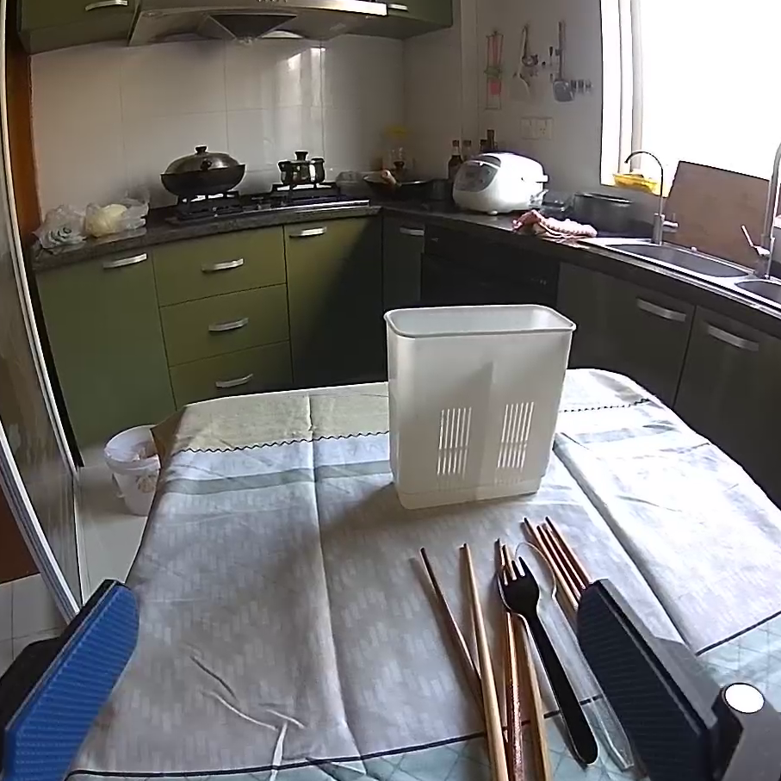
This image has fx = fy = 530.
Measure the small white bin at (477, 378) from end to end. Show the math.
Actual size ≈ 16.3 cm
Edges: (479, 306), (486, 498)
Size in the image = √((486 − 479)² + (498 − 306)²) = 192 px
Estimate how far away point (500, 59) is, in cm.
170.9
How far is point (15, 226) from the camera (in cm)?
123.9
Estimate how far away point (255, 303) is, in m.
1.831
